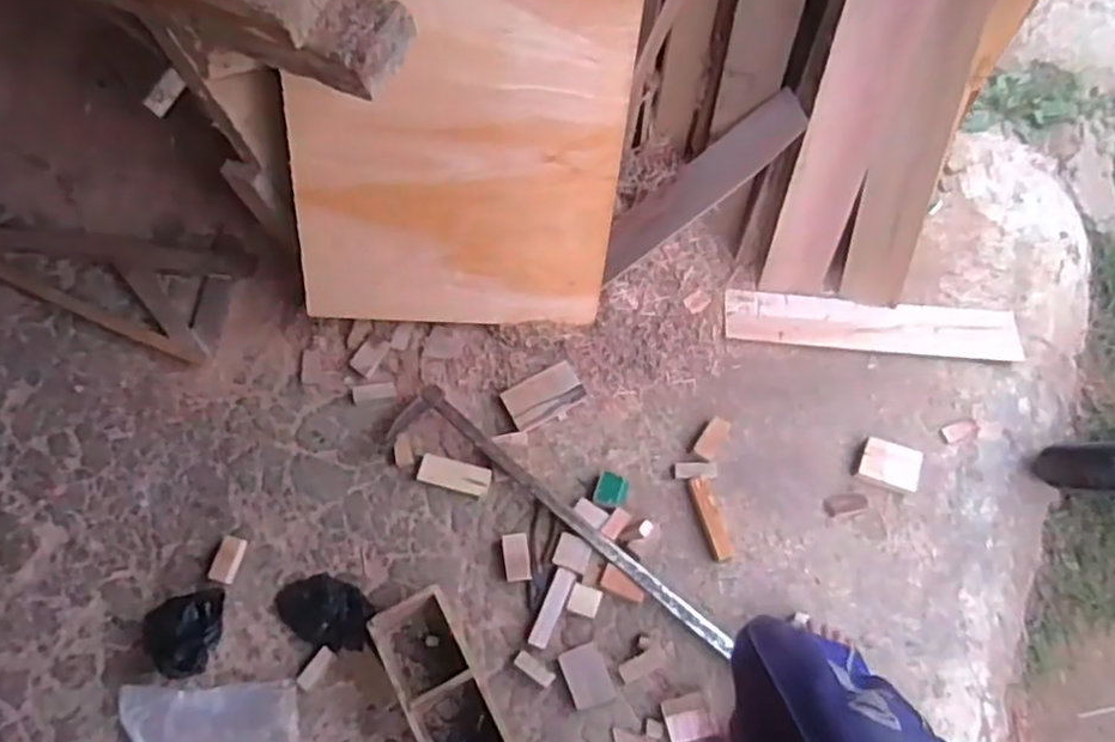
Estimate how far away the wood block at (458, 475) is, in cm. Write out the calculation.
Edge pixels: (417, 466), (490, 486)
True span ≈ 13.7 cm
Span in pixels = √((490 - 417)² + (486 - 466)²) = 76 px
Focal length ≈ 770 px
Depth = focal length · true span / span in pixels = 770 · 13.7 / 76 = 138.8 cm
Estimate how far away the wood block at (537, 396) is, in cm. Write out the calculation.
Edge pixels: (507, 415), (578, 376)
True span ≈ 15.1 cm
Span in pixels = √((578 - 507)² + (415 - 376)²) = 81 px
Depth = focal length · true span / span in pixels = 770 · 15.1 / 81 = 143.5 cm
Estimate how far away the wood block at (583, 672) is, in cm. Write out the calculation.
Edge pixels: (575, 647), (598, 708)
True span ≈ 10.9 cm
Span in pixels = √((598 - 575)² + (708 - 647)²) = 65 px
Depth = focal length · true span / span in pixels = 770 · 10.9 / 65 = 129.1 cm
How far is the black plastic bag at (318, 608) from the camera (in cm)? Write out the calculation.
Edge pixels: (274, 612), (375, 612)
True span ≈ 17.1 cm
Span in pixels = 375 - 274 = 101 px
Depth = focal length · true span / span in pixels = 770 · 17.1 / 101 = 130.4 cm
